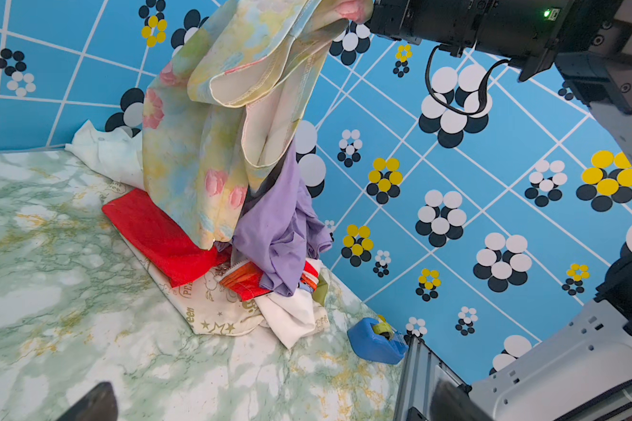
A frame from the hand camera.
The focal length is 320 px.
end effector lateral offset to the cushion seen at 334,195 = no cushion in this image
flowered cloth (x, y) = 215,146
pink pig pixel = can't see any pink pig
